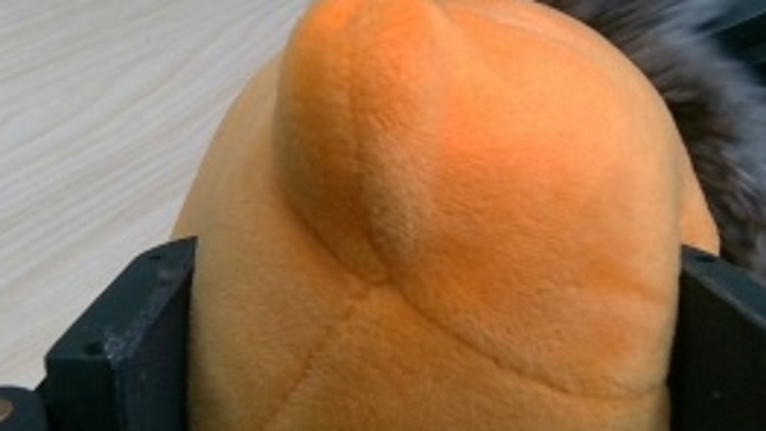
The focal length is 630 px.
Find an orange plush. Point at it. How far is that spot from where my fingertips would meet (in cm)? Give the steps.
Where the fingertips would meet: pixel (421, 272), depth ≈ 11.2 cm
Orange plush: pixel (444, 214), depth ≈ 7.0 cm
Forward = object depth - fingertip depth = 7.0 - 11.2 = -4.2 cm
Right of the fingertips ≈ -0.2 cm
Down from the fingertips ≈ -0.9 cm
Total distance = √(forward² + right² + down²) = √((-4.2)² + (-0.2)² + (-0.9)²) = 4.3 cm
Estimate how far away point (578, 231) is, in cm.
7.2
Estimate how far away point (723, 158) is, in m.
0.132
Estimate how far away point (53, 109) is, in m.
0.284
